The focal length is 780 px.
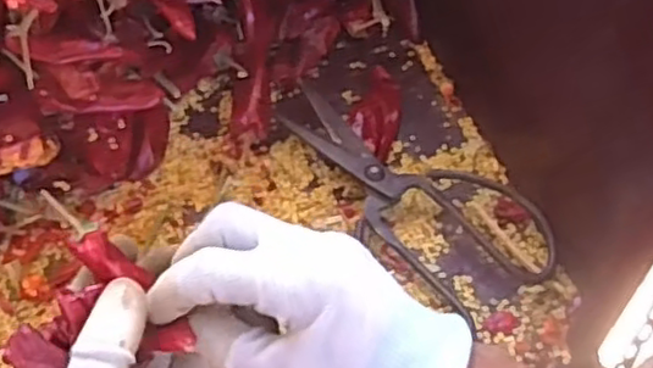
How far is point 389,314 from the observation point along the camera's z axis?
33.5cm

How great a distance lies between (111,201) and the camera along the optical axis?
46.5 centimetres

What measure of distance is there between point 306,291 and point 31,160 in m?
0.20

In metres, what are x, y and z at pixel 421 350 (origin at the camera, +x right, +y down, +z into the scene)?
(0.041, 0.071, 0.335)

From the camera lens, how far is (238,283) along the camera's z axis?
0.32 metres

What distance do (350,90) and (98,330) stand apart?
0.28 m

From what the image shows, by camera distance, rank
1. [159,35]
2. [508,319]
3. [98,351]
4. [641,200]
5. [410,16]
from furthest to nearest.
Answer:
[410,16], [159,35], [508,319], [641,200], [98,351]

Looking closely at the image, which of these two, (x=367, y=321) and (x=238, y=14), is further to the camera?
(x=238, y=14)

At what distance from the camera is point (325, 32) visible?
0.55 metres

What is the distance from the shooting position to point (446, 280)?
441 millimetres

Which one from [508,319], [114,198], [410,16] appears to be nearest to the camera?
[508,319]

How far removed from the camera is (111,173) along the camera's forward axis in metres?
0.46

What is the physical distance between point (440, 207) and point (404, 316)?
14.1 cm

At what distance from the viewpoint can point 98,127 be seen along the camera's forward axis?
0.48 meters

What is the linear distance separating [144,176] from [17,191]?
76 millimetres

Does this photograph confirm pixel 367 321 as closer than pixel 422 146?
Yes

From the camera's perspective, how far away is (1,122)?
0.44 m

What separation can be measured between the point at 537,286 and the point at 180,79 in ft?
0.88

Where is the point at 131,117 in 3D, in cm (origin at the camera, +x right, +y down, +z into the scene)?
(-12.2, -4.1, 48.4)

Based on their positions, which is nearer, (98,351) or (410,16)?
(98,351)

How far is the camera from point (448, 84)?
0.53 metres

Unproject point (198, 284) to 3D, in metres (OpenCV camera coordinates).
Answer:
(-0.053, 0.042, 0.325)

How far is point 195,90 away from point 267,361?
0.839ft
